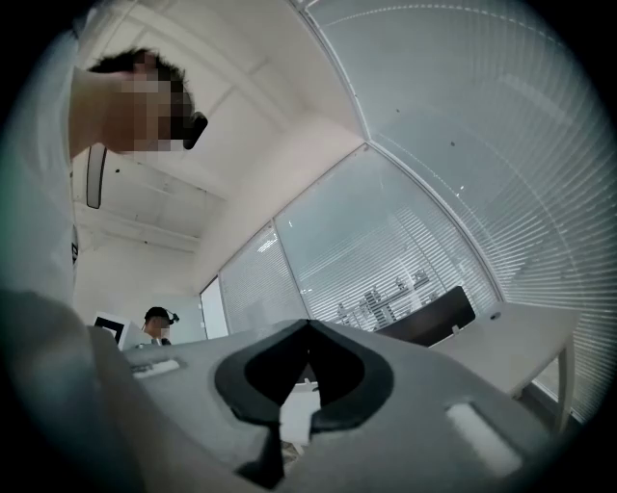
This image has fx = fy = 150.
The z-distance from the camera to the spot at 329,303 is 40 in.
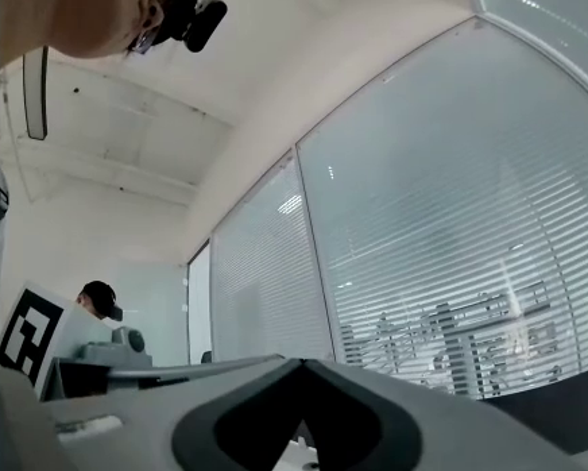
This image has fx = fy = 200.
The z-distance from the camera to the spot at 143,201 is 93 in.
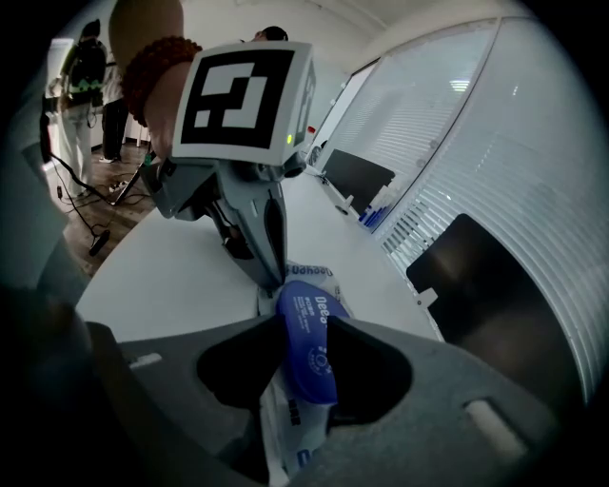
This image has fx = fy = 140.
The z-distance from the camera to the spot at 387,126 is 23 in.
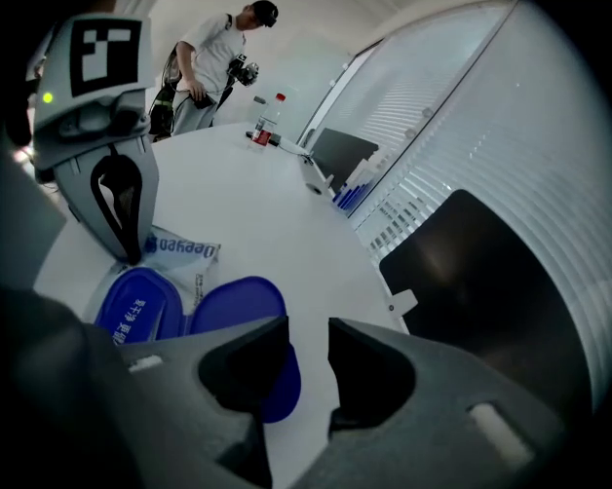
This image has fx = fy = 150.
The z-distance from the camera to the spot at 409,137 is 12 in.
